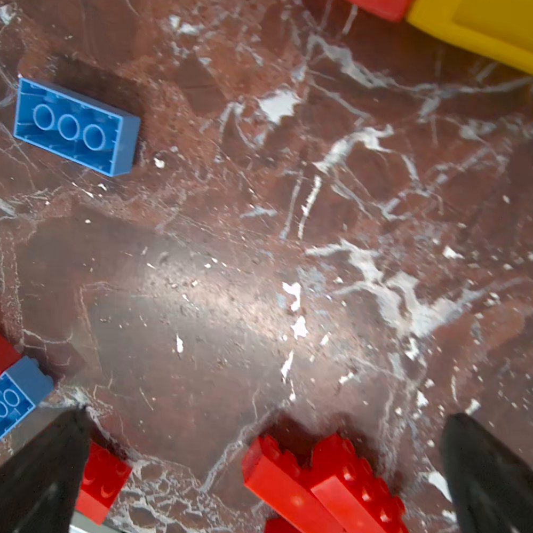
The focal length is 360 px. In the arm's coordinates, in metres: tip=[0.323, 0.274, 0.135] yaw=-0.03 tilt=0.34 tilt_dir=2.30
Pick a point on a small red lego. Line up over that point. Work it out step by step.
Small red lego: at (355, 496)
Where the gripper would land: (305, 264)
Offset right in the picture: about 0.035 m
Offset up in the picture: about -0.119 m
Picture right, in the arm's axes = (cos(yaw), sin(yaw)) = (cos(-0.03), sin(-0.03)) = (1.000, -0.030)
Picture up, in the arm's axes = (-sin(yaw), cos(yaw)) = (0.030, 1.000)
Move = offset right * picture right + offset up * picture up = 0.035 * (1.000, -0.030) + (-0.119) * (0.030, 1.000) = (0.031, -0.120) m
New position = tip + move = (0.323, 0.274) + (0.031, -0.120) = (0.354, 0.154) m
Distance to move = sqrt(0.031^2 + (-0.120)^2) = 0.124 m
Lined up before moving (within 0.02 m)? 0.124 >= 0.02, so no
